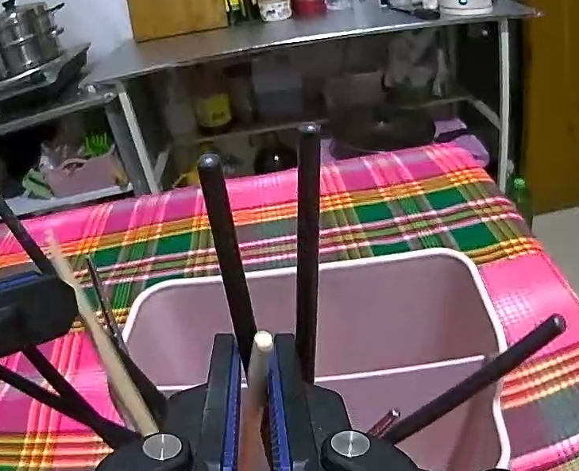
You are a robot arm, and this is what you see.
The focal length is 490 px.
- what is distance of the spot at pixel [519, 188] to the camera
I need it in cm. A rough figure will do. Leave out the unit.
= 133
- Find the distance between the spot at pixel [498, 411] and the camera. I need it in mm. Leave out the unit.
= 168
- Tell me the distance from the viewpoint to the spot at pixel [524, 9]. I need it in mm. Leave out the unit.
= 1085
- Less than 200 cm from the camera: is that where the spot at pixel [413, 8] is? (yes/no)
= Yes.
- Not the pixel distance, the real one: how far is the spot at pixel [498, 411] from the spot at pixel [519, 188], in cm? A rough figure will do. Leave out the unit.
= 133
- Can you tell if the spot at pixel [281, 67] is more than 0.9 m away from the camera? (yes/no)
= Yes.
